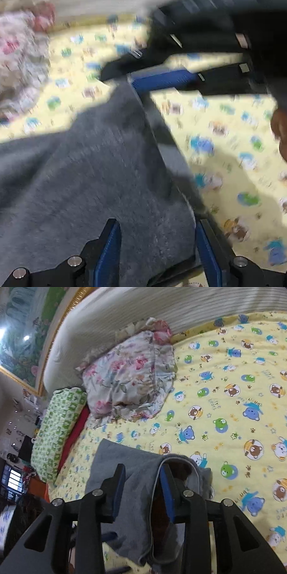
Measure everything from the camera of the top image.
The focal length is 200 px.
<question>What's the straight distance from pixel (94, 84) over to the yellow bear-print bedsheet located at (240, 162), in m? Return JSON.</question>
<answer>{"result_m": 0.266}</answer>
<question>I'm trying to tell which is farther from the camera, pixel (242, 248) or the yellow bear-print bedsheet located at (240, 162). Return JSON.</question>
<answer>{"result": "yellow bear-print bedsheet located at (240, 162)"}</answer>
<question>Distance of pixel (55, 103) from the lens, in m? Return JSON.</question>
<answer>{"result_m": 0.294}</answer>
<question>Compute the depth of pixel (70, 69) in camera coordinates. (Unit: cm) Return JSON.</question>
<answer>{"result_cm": 36.0}</answer>
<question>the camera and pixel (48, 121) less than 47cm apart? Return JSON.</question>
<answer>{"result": true}</answer>
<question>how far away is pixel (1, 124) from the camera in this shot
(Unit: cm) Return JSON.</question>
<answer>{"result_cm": 27.4}</answer>
